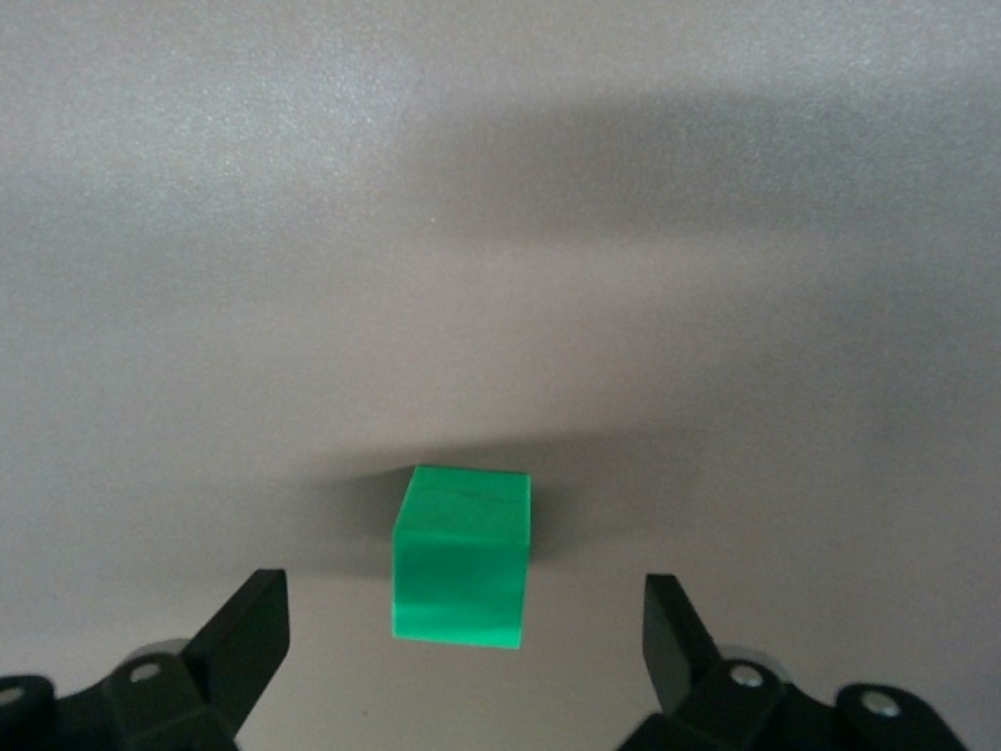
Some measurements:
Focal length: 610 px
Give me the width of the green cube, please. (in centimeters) 3.2
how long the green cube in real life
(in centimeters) 4.6
